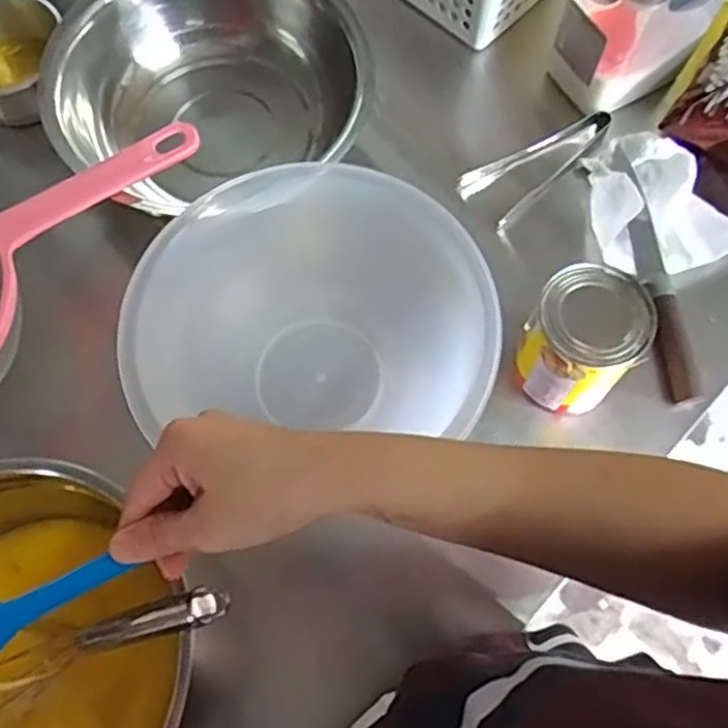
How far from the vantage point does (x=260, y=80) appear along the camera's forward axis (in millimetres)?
660

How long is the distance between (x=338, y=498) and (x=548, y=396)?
252 millimetres

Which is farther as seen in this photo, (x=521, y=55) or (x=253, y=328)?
(x=521, y=55)

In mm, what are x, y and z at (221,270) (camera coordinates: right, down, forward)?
(-105, -69, 545)

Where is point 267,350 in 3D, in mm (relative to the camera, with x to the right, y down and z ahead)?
(-78, -12, 598)

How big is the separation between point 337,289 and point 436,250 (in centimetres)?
10.1

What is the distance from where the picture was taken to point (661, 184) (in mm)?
626

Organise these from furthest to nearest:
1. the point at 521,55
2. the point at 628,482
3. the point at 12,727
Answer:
the point at 521,55 > the point at 12,727 > the point at 628,482

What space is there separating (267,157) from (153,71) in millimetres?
123

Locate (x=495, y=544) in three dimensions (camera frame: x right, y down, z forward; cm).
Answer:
(6.2, 8.4, 35.6)

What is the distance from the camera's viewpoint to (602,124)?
652 millimetres

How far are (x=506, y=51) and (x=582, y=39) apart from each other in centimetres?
14.8

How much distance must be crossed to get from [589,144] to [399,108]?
0.846ft

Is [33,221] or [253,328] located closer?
[33,221]

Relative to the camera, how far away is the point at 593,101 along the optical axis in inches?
25.46

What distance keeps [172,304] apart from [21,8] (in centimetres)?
33.5

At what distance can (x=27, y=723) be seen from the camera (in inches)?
18.31

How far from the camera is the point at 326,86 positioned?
0.63 m

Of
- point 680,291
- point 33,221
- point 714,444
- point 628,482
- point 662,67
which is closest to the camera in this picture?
point 628,482

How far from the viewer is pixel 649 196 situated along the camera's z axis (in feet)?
2.08

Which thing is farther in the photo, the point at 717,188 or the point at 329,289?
the point at 717,188

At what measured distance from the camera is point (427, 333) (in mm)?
551

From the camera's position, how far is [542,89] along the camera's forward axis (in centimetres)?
71.3
